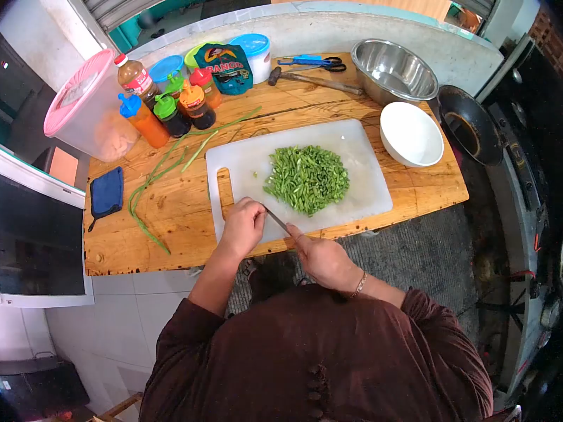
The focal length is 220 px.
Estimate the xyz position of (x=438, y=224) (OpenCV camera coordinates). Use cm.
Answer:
(109.2, 9.8, 121.6)

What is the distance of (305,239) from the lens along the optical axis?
1.258 ft

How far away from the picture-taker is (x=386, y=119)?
15.65 inches

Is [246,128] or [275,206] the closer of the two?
[275,206]

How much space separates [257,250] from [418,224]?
1.236 metres

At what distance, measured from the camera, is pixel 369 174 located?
0.461 meters

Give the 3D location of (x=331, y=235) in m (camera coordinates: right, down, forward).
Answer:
(0.106, 0.051, 0.453)

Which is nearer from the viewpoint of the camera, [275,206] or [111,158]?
[275,206]

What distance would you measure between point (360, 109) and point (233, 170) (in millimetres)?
379

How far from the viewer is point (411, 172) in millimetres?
473

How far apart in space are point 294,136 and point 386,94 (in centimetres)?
28.8

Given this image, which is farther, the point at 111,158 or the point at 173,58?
the point at 111,158

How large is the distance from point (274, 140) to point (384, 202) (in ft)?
0.969

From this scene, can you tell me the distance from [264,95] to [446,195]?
0.572m

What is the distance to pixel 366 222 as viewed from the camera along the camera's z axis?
450 millimetres

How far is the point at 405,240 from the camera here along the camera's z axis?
120.9 cm

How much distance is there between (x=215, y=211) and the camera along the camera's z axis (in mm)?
463

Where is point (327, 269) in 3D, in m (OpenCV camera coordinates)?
(0.079, 0.098, 0.352)

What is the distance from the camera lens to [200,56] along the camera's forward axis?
1.311 ft

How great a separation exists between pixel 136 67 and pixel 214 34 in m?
0.248

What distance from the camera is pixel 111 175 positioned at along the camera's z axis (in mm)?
487
